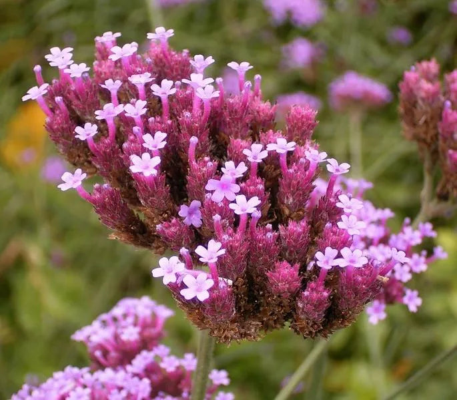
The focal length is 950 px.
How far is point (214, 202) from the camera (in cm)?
29.7
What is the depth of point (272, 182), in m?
0.321
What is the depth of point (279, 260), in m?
0.307
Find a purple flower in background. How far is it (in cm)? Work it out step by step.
Pixel: (357, 92)
Edges: (329, 91), (391, 94)
Size in pixels = √((391 - 329)² + (94 - 91)²) = 62 px
Actual size ≈ 4.0 cm
Depth = focal length · actual size / size in pixels = 950 · 4.0 / 62 = 61.3 cm
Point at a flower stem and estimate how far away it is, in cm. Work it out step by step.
Pixel: (355, 142)
Edges: (354, 110), (357, 177)
Size in pixels = √((357 - 354)² + (177 - 110)²) = 67 px
Actual size ≈ 4.3 cm
Depth = focal length · actual size / size in pixels = 950 · 4.3 / 67 = 61.0 cm
